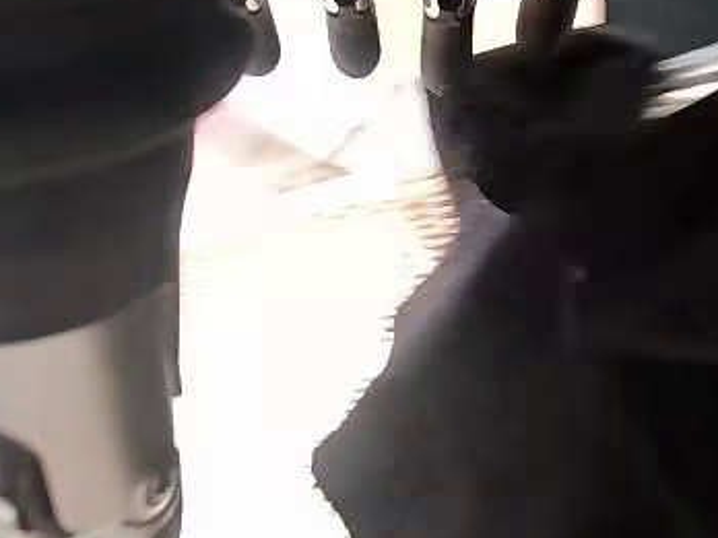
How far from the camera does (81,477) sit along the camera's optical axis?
0.087 m

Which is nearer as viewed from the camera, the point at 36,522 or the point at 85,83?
the point at 85,83

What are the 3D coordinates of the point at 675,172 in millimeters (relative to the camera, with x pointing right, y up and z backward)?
(60, 18, -122)

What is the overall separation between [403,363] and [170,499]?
63 mm

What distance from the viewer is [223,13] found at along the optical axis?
0.061 m

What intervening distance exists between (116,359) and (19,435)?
0.61 inches

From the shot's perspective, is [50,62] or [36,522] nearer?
[50,62]

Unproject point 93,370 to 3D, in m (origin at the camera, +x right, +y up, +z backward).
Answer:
(-0.031, -0.012, -0.078)

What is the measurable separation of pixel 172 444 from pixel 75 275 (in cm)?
3.6

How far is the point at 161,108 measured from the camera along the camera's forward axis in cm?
6.1

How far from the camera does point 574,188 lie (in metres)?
0.132

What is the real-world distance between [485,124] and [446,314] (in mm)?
45

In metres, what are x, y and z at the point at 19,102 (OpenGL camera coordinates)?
(-0.029, 0.014, -0.055)

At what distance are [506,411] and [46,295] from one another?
93mm

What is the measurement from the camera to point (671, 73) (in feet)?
0.440

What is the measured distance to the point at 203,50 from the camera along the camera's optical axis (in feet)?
0.200

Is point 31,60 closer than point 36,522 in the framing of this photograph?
Yes

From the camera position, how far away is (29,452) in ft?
0.272

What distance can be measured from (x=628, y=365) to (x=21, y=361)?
0.100 meters

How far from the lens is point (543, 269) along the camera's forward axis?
0.136 m

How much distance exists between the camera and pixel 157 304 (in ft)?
0.260
